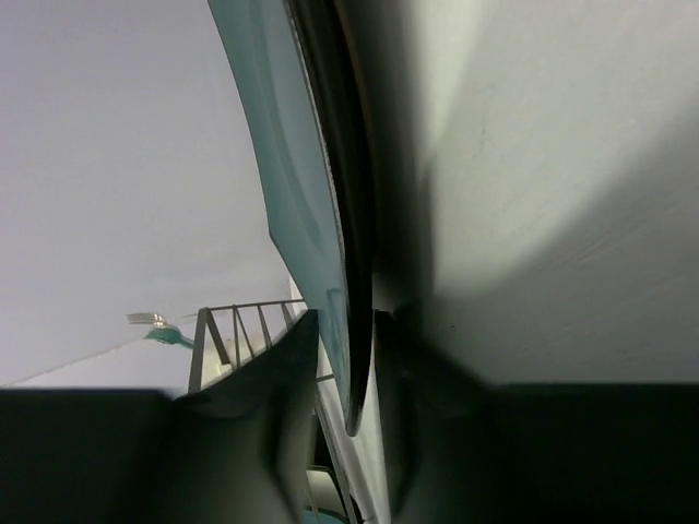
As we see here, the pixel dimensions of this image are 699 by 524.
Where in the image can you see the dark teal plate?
(289, 164)

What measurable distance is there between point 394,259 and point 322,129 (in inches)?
1.83

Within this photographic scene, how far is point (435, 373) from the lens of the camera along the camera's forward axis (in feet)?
0.289

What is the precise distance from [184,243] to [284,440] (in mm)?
469

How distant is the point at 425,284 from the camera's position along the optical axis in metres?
0.104

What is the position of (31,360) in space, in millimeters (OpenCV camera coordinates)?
(-478, 153, 646)

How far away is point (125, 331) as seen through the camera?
68.9cm

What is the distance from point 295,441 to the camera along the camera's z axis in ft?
0.309

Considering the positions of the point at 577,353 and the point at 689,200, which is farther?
the point at 577,353

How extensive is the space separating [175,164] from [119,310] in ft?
1.080

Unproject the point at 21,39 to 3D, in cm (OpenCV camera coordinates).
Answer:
(-17.8, -12.1, 23.4)

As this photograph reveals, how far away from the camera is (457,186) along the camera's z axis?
0.250 ft

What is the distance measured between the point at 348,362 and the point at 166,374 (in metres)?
0.720

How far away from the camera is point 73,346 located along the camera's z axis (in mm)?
663

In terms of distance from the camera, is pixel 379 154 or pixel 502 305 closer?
pixel 502 305

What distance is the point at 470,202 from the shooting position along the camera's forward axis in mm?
74

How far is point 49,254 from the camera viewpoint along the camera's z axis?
423 millimetres

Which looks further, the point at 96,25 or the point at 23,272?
the point at 23,272
